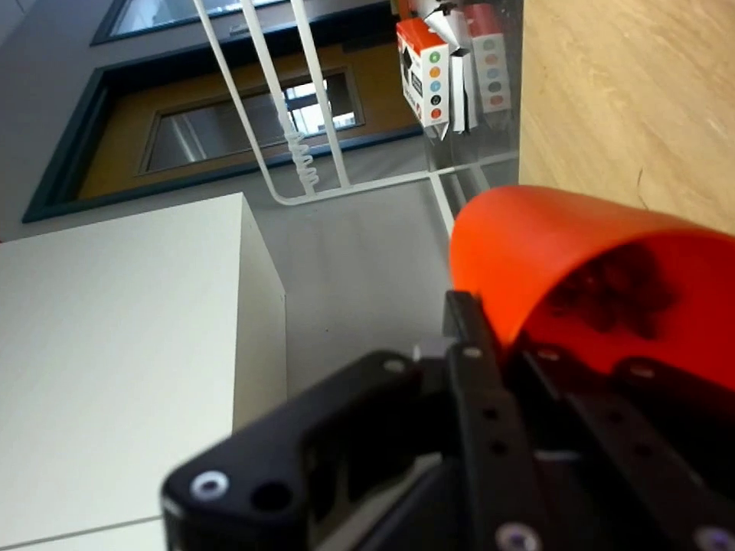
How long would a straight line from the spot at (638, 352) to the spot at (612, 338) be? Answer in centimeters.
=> 1.0 cm
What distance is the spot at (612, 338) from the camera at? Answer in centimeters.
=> 19.8 cm
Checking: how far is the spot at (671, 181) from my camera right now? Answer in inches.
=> 15.1 in
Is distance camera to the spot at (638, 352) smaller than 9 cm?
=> no
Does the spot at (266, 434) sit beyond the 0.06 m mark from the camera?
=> yes
